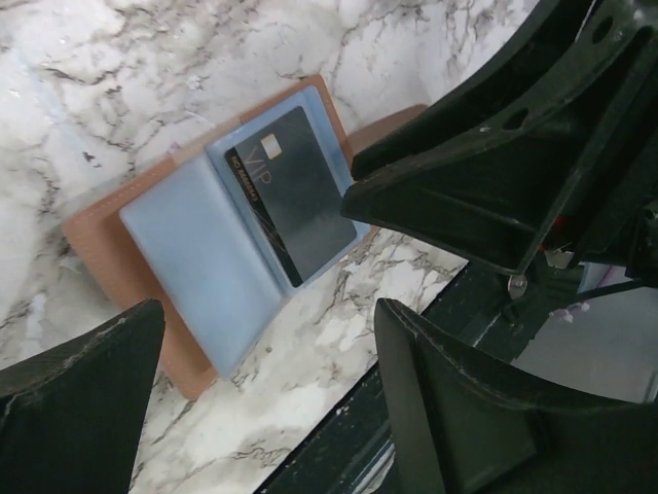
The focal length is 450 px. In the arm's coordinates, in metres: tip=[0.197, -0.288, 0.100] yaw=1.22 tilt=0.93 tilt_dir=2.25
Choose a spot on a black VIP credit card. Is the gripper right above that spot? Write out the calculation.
Black VIP credit card: pixel (277, 162)
Where the gripper would land: (193, 280)
Gap right in the picture ≈ 0.052 m
Gap up in the picture ≈ 0.055 m
Picture right, in the arm's axes = (cos(yaw), sin(yaw)) = (cos(1.22), sin(1.22)) = (0.344, 0.939)
Picture up, in the arm's axes = (-sin(yaw), cos(yaw)) = (-0.939, 0.344)
Move = gap right · picture right + gap up · picture up = 0.052 · (0.344, 0.939) + 0.055 · (-0.939, 0.344) = (-0.034, 0.068) m
Target = tip + move = (0.197, -0.288) + (-0.034, 0.068) = (0.163, -0.220) m
Length of the move = √((-0.034)² + 0.068²) = 0.076 m
Lined up (within 0.02 m)? 0.076 ≥ 0.02, so no
